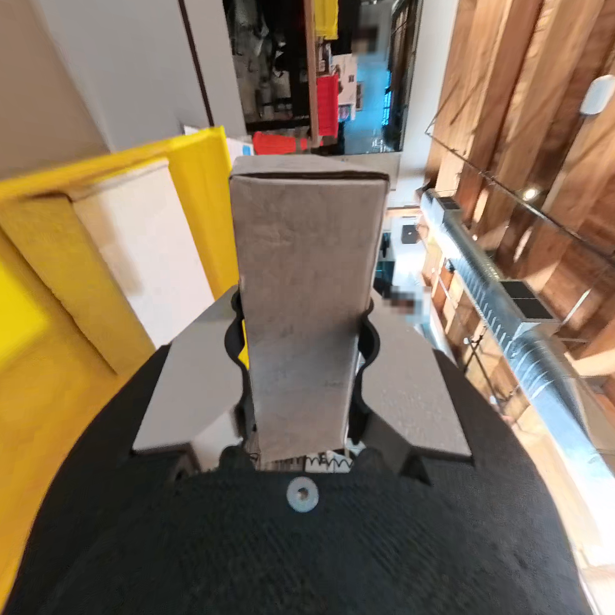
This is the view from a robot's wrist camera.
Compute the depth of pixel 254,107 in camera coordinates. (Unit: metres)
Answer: ~2.784 metres.
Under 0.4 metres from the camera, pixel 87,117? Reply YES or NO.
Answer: YES.
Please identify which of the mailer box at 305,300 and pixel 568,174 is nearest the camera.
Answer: The mailer box at 305,300.
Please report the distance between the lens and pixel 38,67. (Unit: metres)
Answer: ~0.177 metres.
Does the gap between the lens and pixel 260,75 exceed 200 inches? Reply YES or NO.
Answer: NO.
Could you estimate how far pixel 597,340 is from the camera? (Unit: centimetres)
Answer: ~236.5 centimetres.
